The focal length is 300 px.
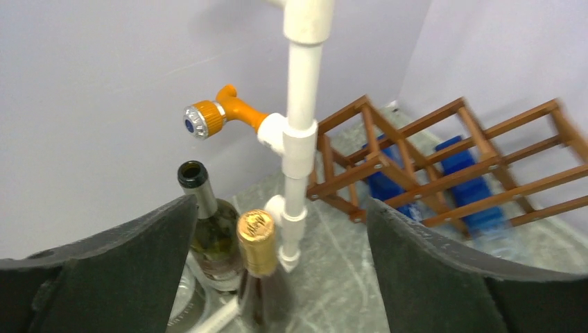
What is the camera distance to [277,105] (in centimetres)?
55.3

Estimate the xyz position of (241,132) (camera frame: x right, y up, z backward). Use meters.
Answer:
(-0.093, 0.064, -0.539)

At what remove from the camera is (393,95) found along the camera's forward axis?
82.0 centimetres

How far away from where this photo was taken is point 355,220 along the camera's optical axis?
49.8 centimetres

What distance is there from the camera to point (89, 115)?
1.162 ft

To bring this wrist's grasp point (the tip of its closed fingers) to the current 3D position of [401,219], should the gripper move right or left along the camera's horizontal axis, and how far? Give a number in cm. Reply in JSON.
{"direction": "right", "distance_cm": 4.6}

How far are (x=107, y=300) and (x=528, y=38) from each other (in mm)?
718

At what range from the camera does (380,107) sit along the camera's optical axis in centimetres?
81.8

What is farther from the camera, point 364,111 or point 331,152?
point 331,152

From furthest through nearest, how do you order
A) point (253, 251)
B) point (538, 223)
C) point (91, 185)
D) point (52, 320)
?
point (538, 223) → point (91, 185) → point (253, 251) → point (52, 320)

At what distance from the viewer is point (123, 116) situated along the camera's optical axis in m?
0.383

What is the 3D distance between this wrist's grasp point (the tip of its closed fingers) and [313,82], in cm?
13.0

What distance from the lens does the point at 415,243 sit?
9.0cm

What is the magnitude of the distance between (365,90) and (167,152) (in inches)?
18.67

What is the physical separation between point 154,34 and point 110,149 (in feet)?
0.542

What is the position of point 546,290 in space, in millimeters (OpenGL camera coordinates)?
(38, -18, -45)

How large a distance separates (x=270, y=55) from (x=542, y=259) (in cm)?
61.3

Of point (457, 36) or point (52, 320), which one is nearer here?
point (52, 320)

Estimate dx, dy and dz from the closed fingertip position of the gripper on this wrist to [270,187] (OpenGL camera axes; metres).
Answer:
(-0.043, -0.023, -0.486)

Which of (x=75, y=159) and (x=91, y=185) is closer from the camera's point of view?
(x=75, y=159)

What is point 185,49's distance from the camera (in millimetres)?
377

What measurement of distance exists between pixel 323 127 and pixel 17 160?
15.85 inches

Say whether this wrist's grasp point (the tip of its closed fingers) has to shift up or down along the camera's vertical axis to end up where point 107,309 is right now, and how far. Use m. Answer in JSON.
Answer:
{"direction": "down", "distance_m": 0.020}

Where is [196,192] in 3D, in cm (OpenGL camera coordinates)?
(-9.6, -2.4, -29.7)

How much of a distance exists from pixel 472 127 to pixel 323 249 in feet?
1.037

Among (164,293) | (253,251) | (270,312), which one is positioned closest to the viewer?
(164,293)

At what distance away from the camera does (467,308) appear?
6.4cm
